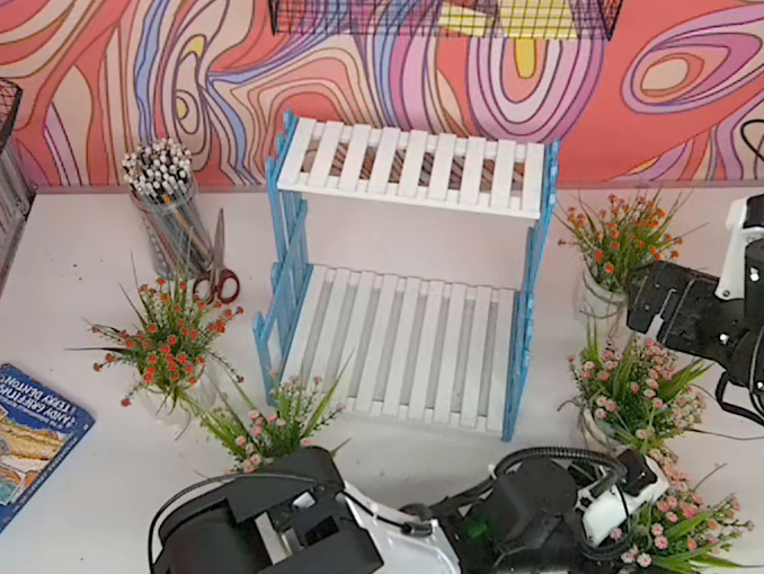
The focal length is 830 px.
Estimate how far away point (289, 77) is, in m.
1.12
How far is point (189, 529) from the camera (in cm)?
53.2
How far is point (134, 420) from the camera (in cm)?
98.2
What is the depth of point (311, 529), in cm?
56.0
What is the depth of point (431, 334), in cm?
105.0
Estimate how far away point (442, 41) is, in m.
1.10
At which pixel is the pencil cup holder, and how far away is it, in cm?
(157, 173), 98.6 cm
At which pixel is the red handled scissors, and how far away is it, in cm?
(221, 284), 111.1 cm
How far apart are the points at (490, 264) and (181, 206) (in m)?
0.42
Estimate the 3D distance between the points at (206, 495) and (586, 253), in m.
0.63
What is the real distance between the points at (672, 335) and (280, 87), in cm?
66.5
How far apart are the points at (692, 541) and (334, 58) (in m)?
0.73
